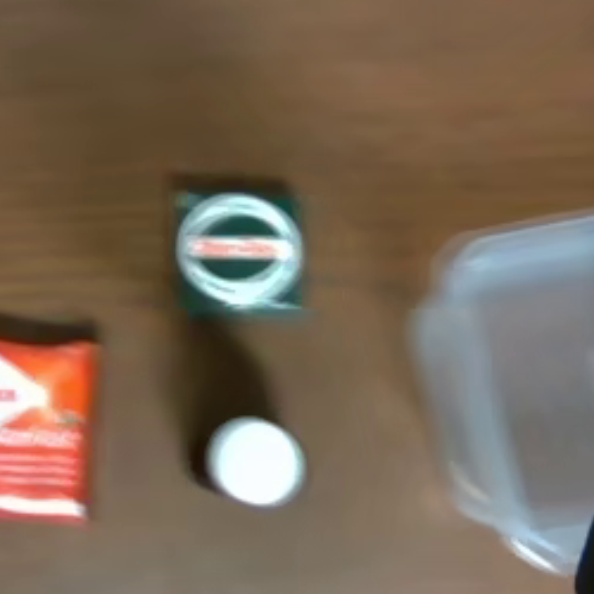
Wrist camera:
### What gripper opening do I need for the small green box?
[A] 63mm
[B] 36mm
[A] 63mm

